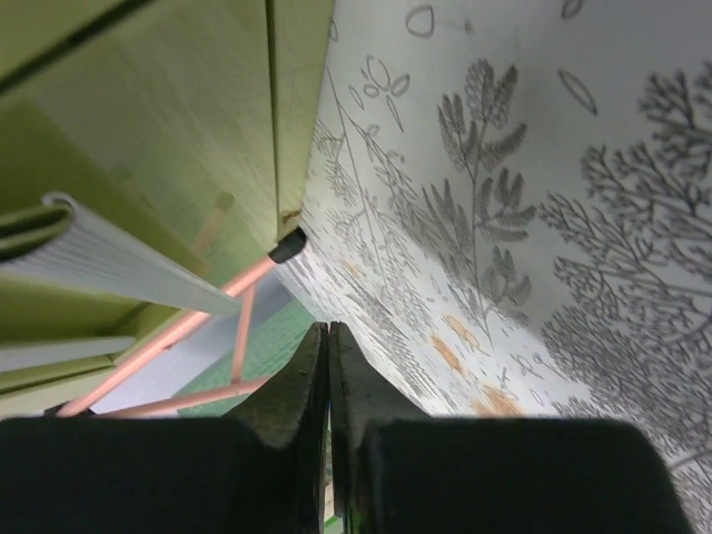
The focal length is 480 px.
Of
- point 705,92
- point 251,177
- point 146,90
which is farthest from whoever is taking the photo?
point 251,177

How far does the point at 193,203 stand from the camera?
13.9 centimetres

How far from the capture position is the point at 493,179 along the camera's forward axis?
0.099 meters

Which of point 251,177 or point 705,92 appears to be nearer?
point 705,92

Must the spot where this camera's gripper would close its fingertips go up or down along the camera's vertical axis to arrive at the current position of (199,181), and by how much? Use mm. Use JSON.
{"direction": "up", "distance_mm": 43}

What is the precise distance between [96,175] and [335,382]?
0.201ft

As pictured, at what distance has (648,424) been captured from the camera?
0.113m

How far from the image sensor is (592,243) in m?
0.086

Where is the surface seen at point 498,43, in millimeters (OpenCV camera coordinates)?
(21, -34, 73)

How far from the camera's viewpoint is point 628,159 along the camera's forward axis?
0.224ft

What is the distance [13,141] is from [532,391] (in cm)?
15.7

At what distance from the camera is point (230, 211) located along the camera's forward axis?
0.174m

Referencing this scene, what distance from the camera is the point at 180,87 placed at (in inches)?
3.43

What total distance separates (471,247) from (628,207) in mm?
56

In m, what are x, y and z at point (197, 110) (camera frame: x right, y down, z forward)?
(-0.033, -0.032, 0.098)

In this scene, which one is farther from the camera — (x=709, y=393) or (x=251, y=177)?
(x=251, y=177)

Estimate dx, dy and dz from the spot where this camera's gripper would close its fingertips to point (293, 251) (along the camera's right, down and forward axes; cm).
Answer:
(-3.5, -3.0, 18.0)

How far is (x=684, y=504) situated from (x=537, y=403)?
1.91 inches

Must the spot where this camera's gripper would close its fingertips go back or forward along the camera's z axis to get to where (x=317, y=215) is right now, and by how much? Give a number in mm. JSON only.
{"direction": "forward", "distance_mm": 107}

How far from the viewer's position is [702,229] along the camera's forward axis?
0.066 metres

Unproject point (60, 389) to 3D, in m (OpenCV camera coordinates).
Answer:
(-0.142, 0.059, 0.222)

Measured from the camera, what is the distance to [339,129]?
0.149 m

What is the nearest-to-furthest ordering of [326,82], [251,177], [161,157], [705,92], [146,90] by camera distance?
[705,92] → [146,90] → [161,157] → [326,82] → [251,177]

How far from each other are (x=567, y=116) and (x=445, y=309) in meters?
0.117

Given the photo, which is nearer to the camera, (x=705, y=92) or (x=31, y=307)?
(x=705, y=92)

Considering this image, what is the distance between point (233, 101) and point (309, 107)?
0.045 metres

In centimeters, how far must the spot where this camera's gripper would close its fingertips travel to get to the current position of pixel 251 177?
5.8
